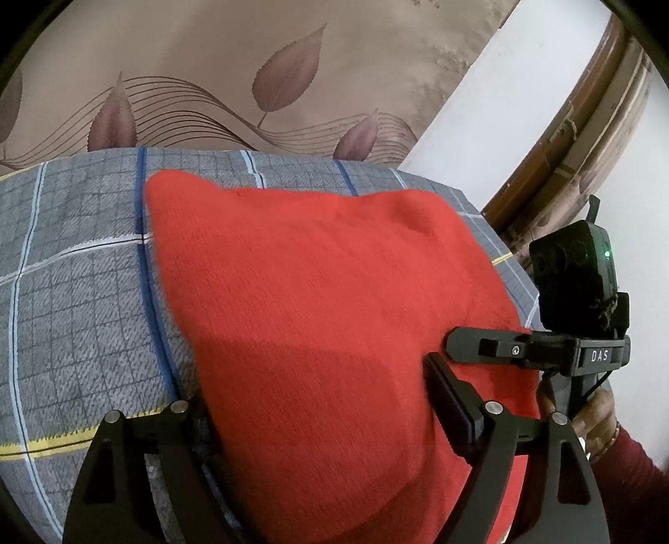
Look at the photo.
Say the depth of the point at x=477, y=270. Give it in mm.
159 mm
Is the separation between the point at x=278, y=122 and the camera under 500 mm?
yes
Checking: how far is the point at x=242, y=92 from the point at x=431, y=386? Give it in mm.
248 mm
The point at x=425, y=112 farther than the point at x=242, y=92 by? Give it in mm.
119 mm
Depth estimate for the point at x=431, y=386, please. Give it in mm.
97 mm
